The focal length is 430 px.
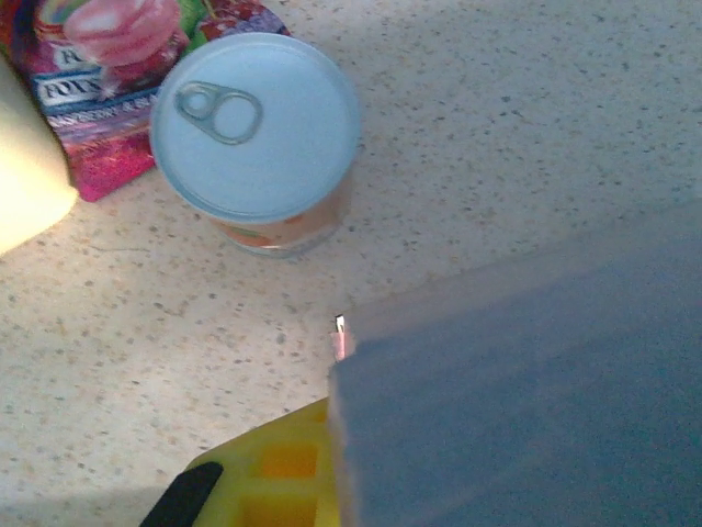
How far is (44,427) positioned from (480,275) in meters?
0.214

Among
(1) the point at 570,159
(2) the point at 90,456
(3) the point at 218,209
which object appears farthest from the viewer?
(1) the point at 570,159

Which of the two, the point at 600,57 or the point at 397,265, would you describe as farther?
the point at 600,57

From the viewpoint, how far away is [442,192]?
217 millimetres

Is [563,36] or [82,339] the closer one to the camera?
[82,339]

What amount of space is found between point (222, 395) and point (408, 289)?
0.100 m

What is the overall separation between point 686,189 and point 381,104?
0.165m

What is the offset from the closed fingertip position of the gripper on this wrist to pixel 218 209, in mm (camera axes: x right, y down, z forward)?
(-48, -53, 58)

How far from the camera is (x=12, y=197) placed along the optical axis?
6.97 inches

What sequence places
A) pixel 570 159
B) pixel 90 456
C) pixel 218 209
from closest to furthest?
pixel 218 209 → pixel 90 456 → pixel 570 159

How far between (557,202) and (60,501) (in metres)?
0.270

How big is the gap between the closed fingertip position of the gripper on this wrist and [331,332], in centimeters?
11.0

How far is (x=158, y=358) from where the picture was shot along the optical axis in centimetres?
19.8

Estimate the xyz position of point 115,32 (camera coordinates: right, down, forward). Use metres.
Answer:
(-0.109, -0.107, 0.196)

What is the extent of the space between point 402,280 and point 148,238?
0.412 feet

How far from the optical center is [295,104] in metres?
0.158

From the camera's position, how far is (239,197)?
0.496 feet

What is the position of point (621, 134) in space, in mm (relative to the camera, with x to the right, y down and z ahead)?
(144, -68, 225)

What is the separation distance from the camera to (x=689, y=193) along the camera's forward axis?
0.720 feet

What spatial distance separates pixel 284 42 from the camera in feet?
0.527

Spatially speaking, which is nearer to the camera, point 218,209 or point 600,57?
point 218,209

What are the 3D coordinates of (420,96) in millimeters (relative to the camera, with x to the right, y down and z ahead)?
(37, -89, 227)

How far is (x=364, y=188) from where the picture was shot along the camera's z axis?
8.52 inches

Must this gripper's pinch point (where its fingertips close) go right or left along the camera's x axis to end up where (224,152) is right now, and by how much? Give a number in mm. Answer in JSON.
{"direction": "left", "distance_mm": 47}

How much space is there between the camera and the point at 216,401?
0.194m

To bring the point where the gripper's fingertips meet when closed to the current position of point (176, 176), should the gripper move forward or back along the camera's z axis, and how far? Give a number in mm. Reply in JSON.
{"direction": "forward", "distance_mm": 59}

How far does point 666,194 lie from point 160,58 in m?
0.261
